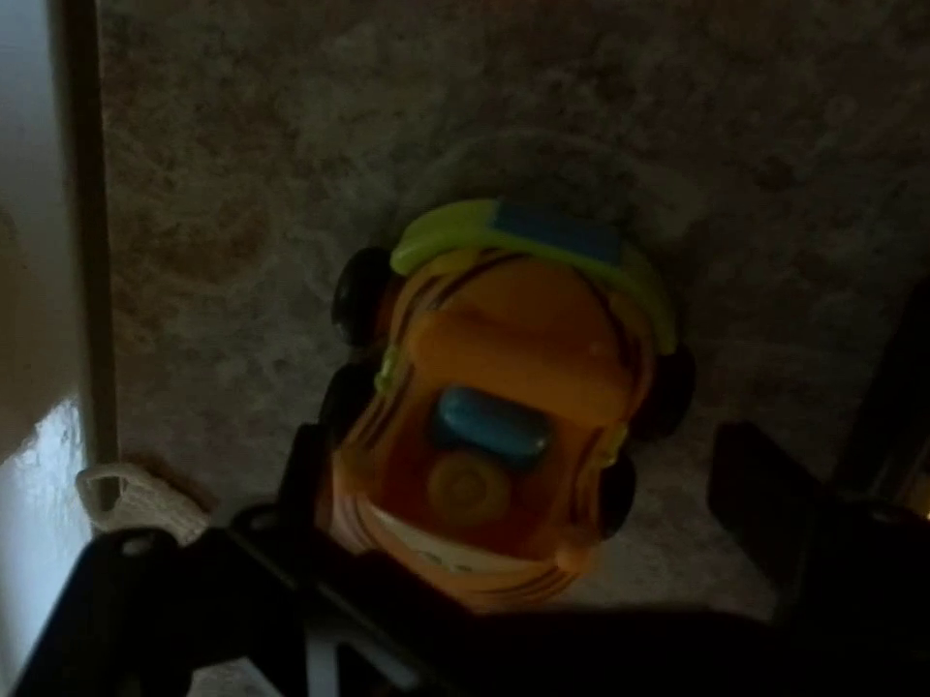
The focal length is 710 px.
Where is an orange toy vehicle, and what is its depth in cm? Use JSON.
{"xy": [510, 322], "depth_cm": 15.3}
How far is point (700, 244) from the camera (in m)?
0.19
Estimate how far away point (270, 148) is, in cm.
20.4
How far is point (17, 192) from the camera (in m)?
0.29
